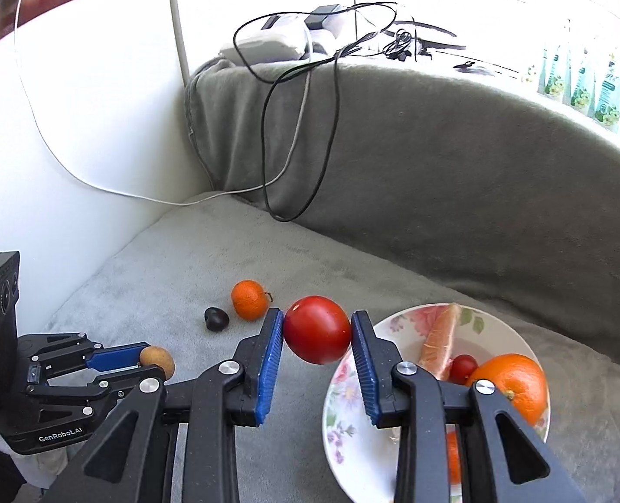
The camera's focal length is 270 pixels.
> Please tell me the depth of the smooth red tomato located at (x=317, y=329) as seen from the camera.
4.3 inches
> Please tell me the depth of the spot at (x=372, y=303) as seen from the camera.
9.6 inches
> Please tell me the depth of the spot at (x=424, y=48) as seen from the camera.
16.7 inches
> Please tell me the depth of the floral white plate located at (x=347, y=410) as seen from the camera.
6.2 inches
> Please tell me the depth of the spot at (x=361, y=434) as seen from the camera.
5.8 inches
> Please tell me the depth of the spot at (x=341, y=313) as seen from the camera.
4.7 inches
